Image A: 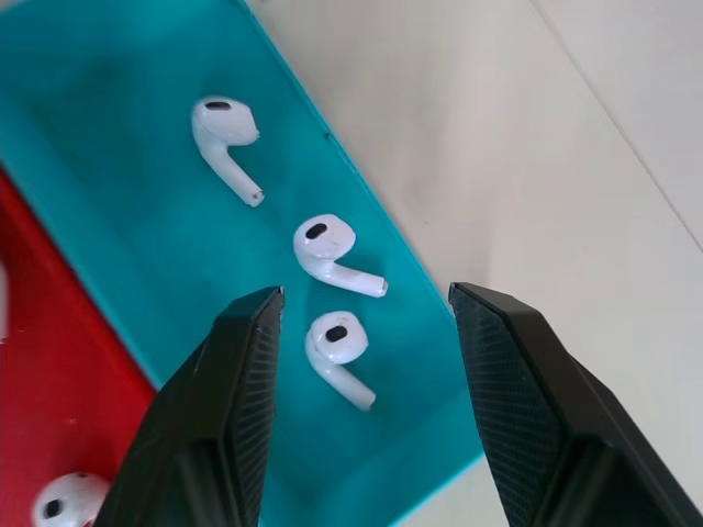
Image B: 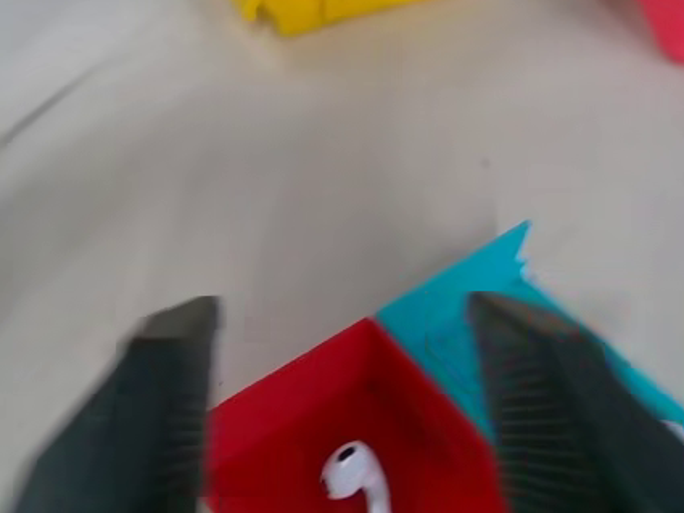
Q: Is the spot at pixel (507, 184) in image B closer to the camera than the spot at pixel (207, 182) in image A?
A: no
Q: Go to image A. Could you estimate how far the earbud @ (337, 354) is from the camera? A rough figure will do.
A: around 15 cm
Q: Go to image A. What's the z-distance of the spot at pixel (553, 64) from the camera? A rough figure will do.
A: around 19 cm
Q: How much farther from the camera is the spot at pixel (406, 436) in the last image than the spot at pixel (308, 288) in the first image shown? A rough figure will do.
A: 3 cm
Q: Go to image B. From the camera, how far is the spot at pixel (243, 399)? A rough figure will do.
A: around 19 cm
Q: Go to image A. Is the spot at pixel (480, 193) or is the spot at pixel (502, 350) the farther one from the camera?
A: the spot at pixel (480, 193)
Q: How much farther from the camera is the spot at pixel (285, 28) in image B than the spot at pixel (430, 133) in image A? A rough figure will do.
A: 20 cm
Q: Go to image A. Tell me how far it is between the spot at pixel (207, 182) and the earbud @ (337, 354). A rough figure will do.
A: around 8 cm
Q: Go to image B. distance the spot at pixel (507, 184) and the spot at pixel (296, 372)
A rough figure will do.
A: around 15 cm
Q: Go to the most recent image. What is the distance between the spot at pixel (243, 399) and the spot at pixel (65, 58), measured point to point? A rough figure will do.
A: around 29 cm
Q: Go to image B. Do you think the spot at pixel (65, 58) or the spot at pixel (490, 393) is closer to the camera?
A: the spot at pixel (490, 393)
